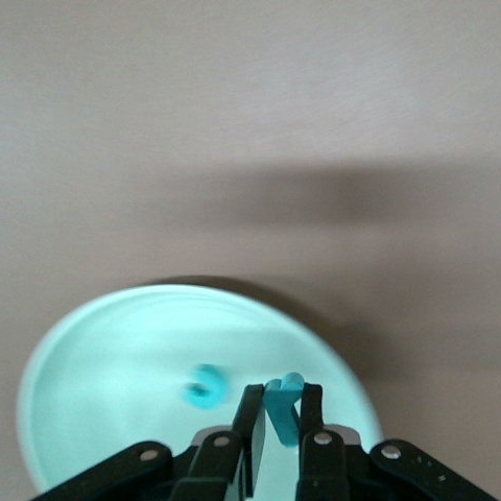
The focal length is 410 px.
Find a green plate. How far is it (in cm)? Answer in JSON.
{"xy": [105, 355], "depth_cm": 22.5}
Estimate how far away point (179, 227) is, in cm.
21.0
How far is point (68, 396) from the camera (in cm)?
22.8
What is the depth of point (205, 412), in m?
0.232
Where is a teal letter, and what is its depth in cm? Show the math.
Position in the image: (284, 404)
Edges: (278, 440), (285, 375)
Span in pixels = √((285 − 278)² + (440 − 375)²) = 65 px
Actual span ≈ 2.3 cm
Depth = focal length × actual span ÷ span in pixels = 410 × 2.3 ÷ 65 = 14.5 cm
